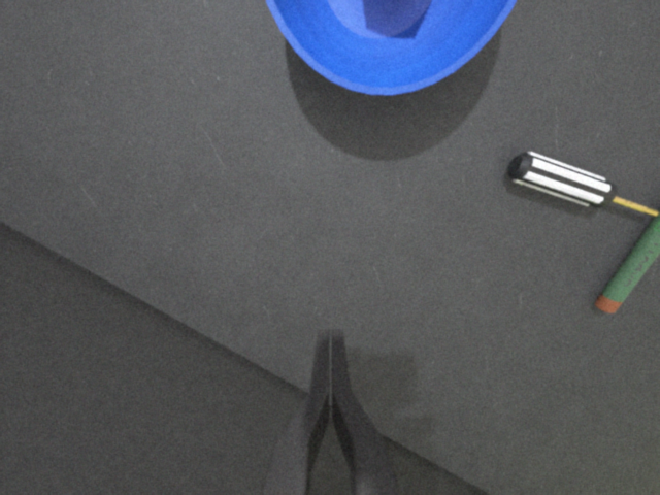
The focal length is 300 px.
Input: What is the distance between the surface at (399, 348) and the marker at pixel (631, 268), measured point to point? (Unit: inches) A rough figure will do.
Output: Around 7 in
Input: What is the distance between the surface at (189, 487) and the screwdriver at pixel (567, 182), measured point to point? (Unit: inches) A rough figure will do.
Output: Around 13 in
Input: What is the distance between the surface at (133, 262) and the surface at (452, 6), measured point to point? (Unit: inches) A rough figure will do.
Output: Around 11 in
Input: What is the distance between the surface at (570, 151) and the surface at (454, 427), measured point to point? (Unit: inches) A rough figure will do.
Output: Around 12 in
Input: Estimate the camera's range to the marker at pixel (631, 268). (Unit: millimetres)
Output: Around 223 mm
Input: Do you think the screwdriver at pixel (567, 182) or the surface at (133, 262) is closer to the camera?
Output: The screwdriver at pixel (567, 182)
